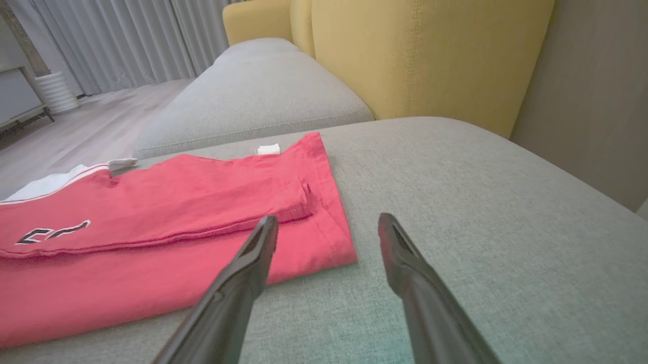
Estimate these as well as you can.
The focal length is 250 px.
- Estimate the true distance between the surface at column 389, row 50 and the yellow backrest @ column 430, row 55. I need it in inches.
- roughly 3.3 inches
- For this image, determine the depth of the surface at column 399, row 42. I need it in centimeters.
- roughly 46.0 centimeters
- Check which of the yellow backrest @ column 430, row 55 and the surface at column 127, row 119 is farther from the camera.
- the surface at column 127, row 119
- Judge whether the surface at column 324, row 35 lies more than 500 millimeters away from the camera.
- yes
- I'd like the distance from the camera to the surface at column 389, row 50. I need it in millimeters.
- roughly 489 millimeters
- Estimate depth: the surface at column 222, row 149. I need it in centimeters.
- roughly 34.4 centimeters
